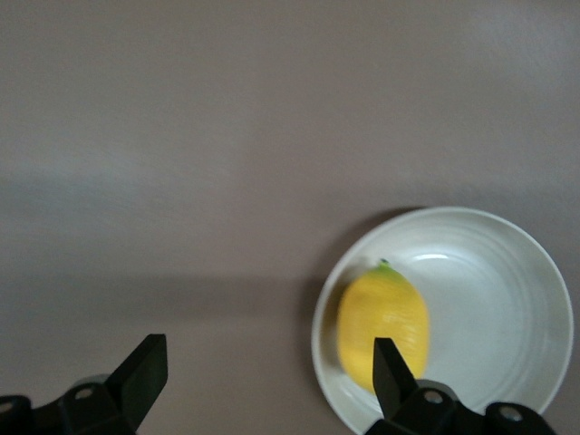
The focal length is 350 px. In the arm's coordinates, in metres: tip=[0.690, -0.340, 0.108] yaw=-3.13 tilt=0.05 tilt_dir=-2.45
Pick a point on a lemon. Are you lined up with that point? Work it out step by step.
Lemon: pixel (381, 304)
Spot straight below the gripper: (274, 292)
Gap right in the picture ≈ 0.070 m
Gap up in the picture ≈ 0.005 m (as if seen from straight overhead; perspective puts the point's pixel below the landing spot)
Picture right, in the arm's axes = (cos(yaw), sin(yaw)) = (cos(-3.13), sin(-3.13)) = (-1.000, -0.012)
Picture up, in the arm's axes = (-sin(yaw), cos(yaw)) = (0.012, -1.000)
Move = gap right · picture right + gap up · picture up = 0.070 · (-1.000, -0.012) + 0.005 · (0.012, -1.000) = (-0.070, -0.006) m
Goal = tip + move = (0.690, -0.340) + (-0.070, -0.006) = (0.620, -0.346) m
Distance to move = √((-0.070)² + (-0.006)²) = 0.070 m
Lined up (within 0.02 m)? 0.070 ≥ 0.02, so no
